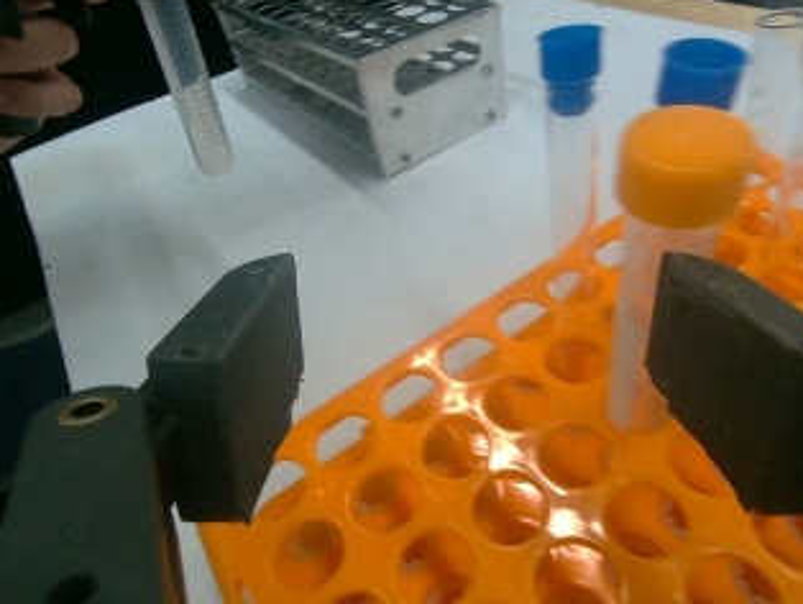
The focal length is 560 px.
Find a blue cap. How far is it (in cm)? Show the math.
Position in the image: (571, 52)
Edge pixels: (571, 26), (571, 113)
Size in the image = 113 − 26 = 87 px
Physical size ≈ 2.1 cm
Depth = focal length × physical size / size in the image = 560 × 2.1 / 87 = 13.5 cm
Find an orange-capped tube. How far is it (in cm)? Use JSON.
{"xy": [686, 144], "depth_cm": 8.7}
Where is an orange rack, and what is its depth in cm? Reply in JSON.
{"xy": [487, 500], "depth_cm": 14.2}
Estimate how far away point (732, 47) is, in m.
0.112
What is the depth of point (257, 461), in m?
0.080
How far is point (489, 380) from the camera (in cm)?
16.5
